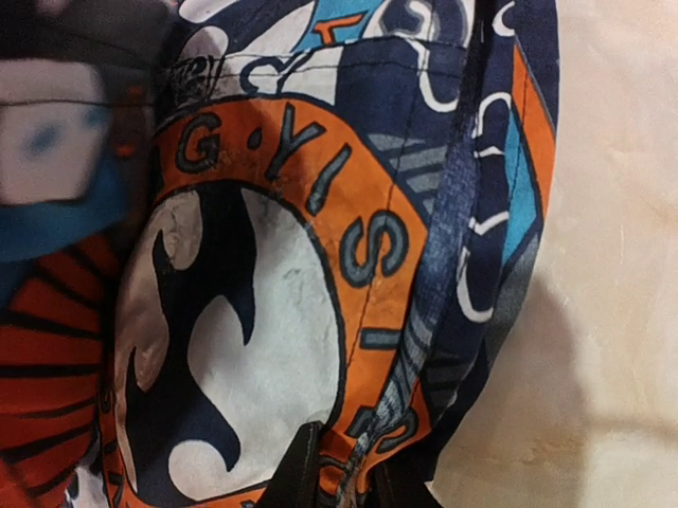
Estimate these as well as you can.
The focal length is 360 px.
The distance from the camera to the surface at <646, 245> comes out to 0.07 meters.
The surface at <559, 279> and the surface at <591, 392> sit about 0.03 meters from each other.
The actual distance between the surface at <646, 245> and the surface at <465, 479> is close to 0.08 meters.
